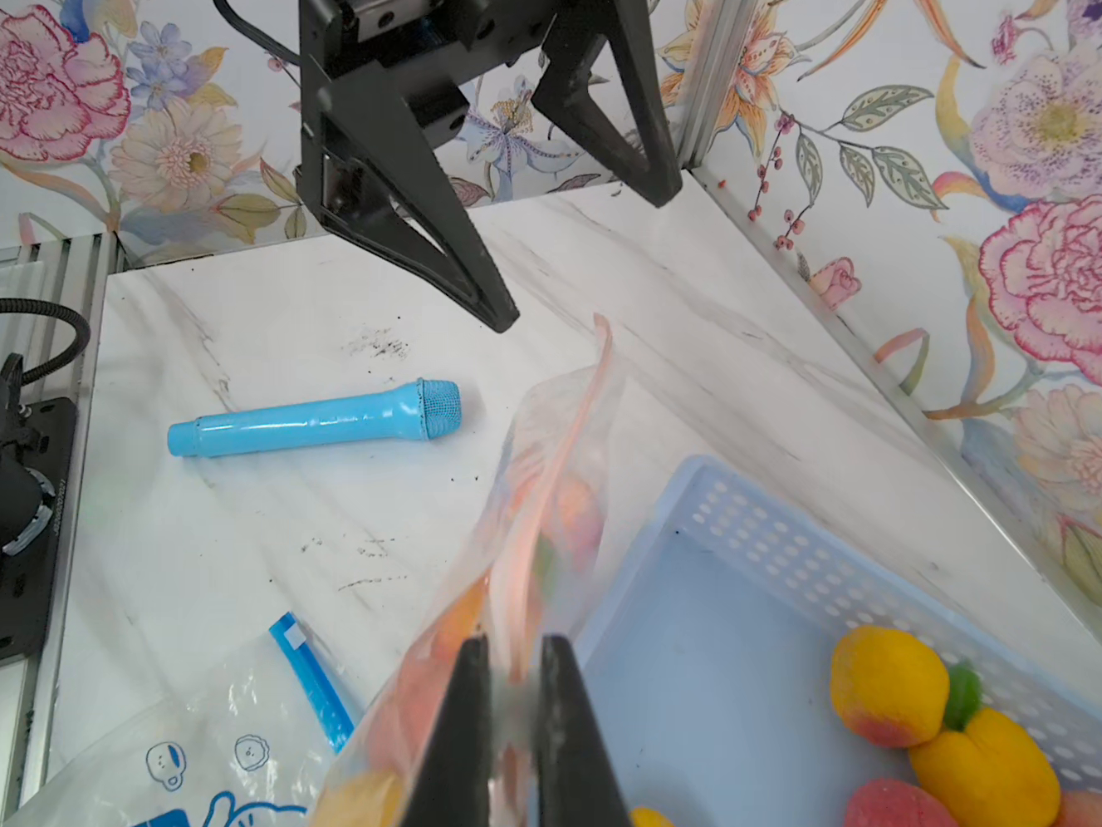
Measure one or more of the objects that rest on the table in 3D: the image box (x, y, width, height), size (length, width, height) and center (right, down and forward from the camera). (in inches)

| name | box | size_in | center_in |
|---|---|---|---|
| blue microphone | [167, 379, 296, 78] | [9.0, 1.5, 1.7] | [-7.6, 0.4, 17.7] |

